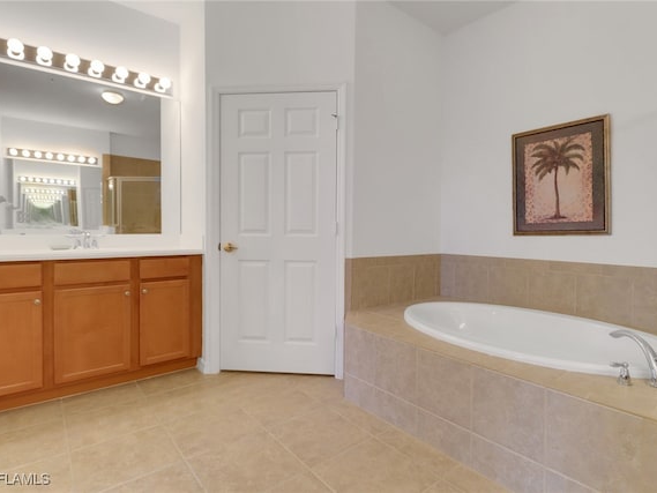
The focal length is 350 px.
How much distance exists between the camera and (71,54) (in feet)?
8.27

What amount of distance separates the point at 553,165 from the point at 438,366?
1.57 m

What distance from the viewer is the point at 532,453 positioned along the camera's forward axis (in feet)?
4.10

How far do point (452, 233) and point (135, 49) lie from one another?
115 inches

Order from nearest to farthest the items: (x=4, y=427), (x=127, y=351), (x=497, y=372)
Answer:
(x=497, y=372)
(x=4, y=427)
(x=127, y=351)

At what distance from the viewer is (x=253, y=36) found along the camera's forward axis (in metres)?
2.41

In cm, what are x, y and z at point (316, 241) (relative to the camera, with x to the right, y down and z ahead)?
(-8, -3, 244)

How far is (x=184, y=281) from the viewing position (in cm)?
249

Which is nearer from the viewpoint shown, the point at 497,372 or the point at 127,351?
the point at 497,372

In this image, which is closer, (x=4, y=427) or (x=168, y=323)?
(x=4, y=427)

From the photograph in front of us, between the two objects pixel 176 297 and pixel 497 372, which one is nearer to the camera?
pixel 497 372

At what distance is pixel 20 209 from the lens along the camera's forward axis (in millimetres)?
2344

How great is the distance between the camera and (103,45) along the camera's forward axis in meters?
2.66

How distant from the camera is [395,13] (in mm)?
2527

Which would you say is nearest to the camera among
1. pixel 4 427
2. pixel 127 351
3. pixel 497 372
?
pixel 497 372

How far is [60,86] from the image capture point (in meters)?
2.52

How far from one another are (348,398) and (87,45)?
3.07 metres

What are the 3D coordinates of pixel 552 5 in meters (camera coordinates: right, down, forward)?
(1.44, -1.55, 2.20)

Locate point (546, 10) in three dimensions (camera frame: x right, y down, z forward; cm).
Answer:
(143, -154, 223)

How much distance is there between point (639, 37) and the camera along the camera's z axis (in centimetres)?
184

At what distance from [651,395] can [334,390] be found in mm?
1578

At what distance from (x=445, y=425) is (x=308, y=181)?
1668 mm

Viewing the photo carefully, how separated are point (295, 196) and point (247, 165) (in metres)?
0.40
